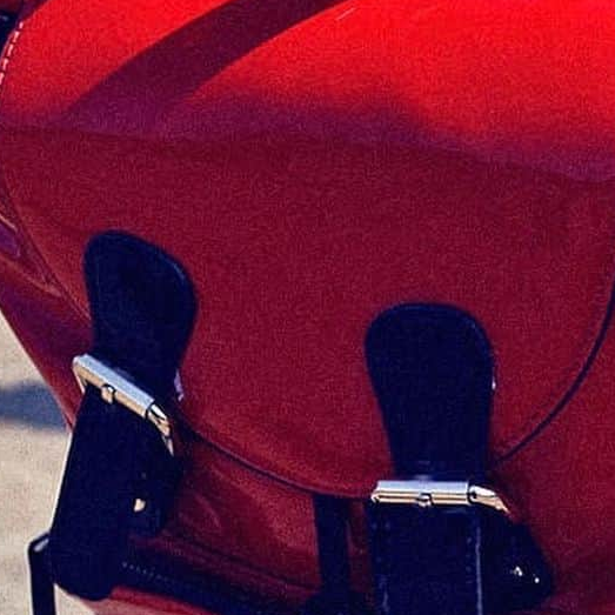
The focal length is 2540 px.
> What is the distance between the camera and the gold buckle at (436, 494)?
29.8 inches
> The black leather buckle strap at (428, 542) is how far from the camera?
30.0 inches
